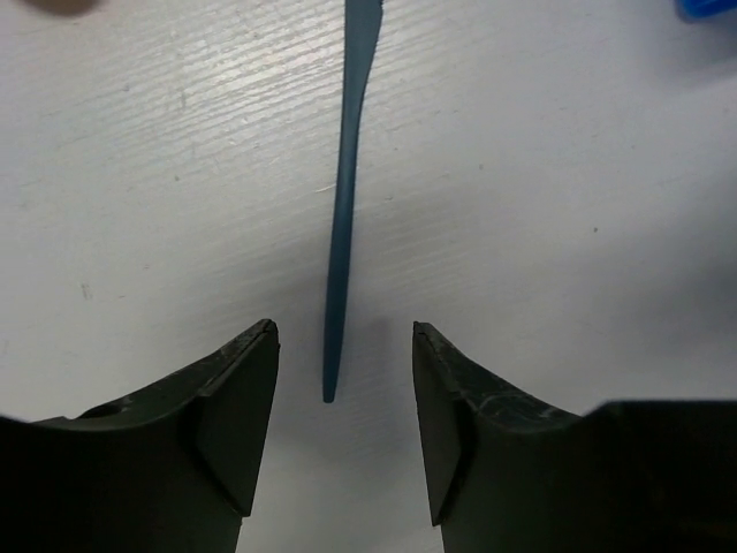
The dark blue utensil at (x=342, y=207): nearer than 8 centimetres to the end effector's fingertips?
yes

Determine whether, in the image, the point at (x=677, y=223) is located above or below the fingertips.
above

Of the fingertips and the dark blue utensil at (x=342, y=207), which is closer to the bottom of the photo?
the fingertips

